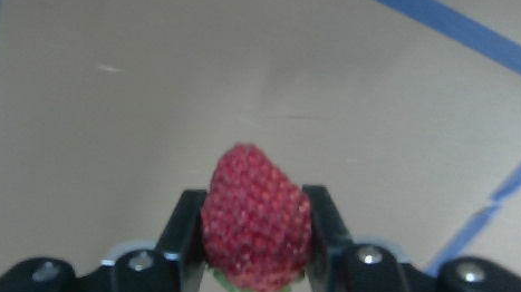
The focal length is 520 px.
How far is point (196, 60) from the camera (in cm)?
18.9
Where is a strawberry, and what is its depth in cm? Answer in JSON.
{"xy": [256, 215], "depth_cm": 12.6}
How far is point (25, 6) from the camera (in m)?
0.176
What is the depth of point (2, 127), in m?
0.198
